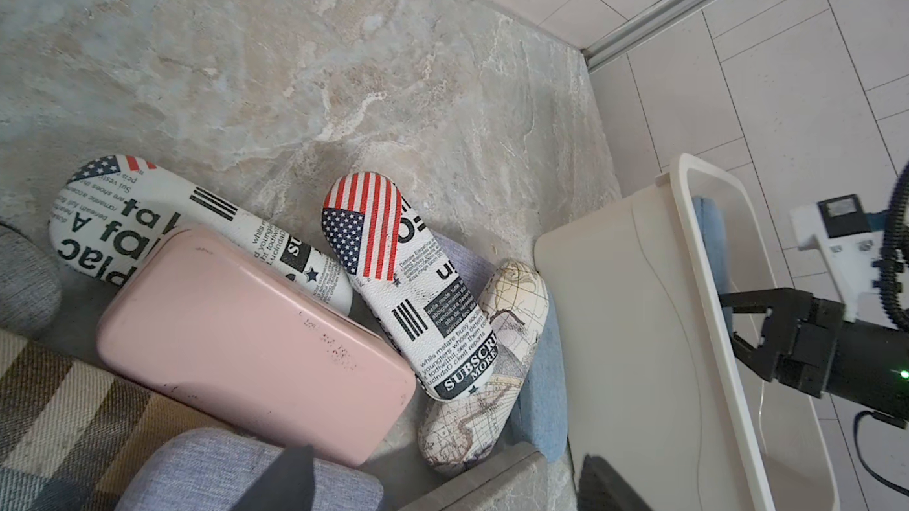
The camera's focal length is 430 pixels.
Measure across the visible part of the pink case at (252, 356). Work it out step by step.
True size ≈ 16.1 cm
Opposite edges: (131, 279), (381, 439)
Size in the image = √((381 − 131)² + (439 − 279)²) = 297 px
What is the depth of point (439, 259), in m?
0.30
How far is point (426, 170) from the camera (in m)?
0.40
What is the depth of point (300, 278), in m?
0.26
